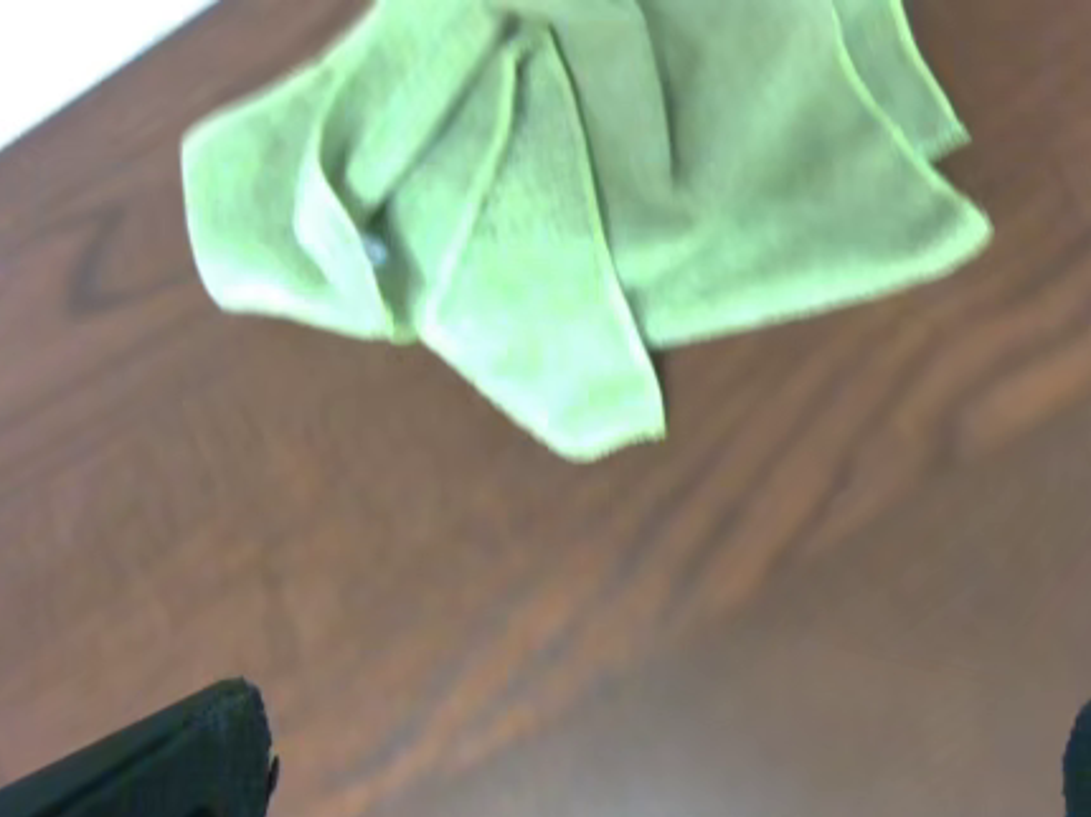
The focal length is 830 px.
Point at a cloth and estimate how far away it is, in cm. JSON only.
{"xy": [554, 186], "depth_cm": 30.1}
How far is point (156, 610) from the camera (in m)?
0.335
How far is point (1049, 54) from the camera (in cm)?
30.4
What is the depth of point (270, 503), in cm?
33.2
